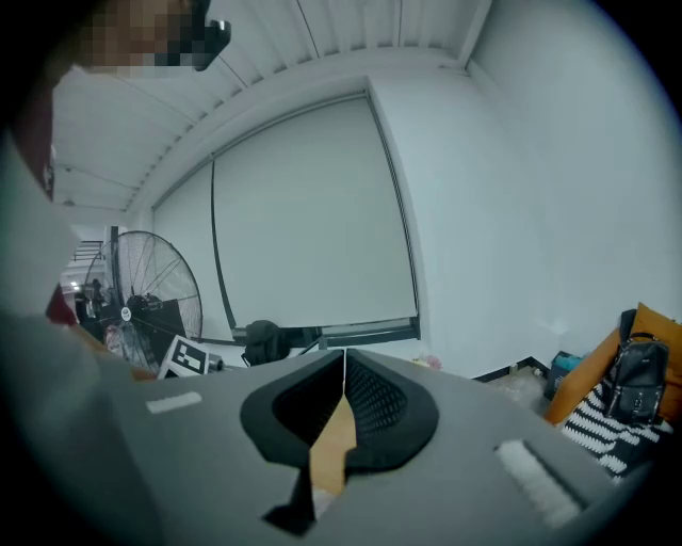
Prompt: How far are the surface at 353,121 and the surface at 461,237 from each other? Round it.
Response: approximately 122 centimeters

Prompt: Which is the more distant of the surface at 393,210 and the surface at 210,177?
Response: the surface at 210,177

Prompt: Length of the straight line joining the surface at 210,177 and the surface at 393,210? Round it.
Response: approximately 193 centimeters

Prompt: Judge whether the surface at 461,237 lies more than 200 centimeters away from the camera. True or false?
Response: false

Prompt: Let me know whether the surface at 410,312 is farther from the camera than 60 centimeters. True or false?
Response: true

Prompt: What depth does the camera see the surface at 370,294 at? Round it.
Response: approximately 113 centimeters

